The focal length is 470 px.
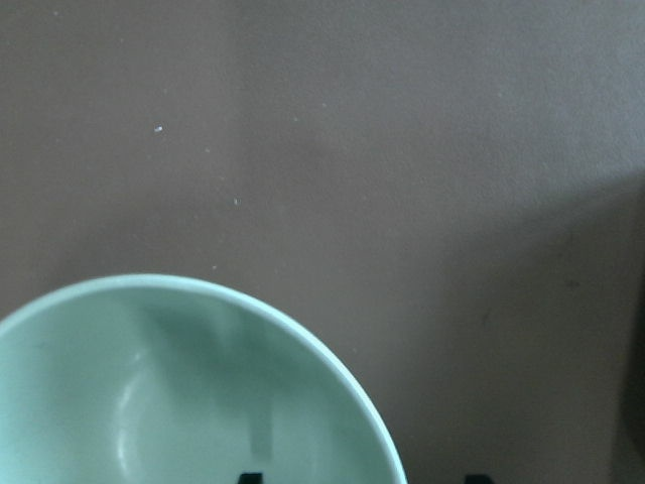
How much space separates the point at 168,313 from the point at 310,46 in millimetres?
110

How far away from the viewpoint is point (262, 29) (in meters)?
0.172

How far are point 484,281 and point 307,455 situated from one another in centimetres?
9.0

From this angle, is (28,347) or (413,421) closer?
(28,347)

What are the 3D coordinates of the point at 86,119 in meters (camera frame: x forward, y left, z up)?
(0.176, 0.090, 0.046)

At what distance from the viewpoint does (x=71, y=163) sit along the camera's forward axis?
0.177m

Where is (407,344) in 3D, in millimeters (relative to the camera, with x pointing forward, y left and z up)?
(171, -31, -38)

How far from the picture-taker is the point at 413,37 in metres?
0.169

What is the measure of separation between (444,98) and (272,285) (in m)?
0.093

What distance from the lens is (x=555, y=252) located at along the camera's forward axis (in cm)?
16.7

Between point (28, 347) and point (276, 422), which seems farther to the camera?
point (276, 422)

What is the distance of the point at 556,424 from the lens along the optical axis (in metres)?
0.168

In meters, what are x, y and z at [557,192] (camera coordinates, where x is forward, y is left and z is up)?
(0.166, -0.084, 0.017)

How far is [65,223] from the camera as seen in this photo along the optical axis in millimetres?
178

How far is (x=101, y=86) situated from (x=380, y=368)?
149 mm

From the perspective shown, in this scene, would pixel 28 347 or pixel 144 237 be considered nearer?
pixel 28 347

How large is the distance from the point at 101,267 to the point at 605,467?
0.199 metres

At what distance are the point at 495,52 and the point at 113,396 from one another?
0.609ft

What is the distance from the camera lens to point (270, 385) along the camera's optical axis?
0.173 meters

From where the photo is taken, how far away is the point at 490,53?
0.167 meters

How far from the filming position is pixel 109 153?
17.6 cm
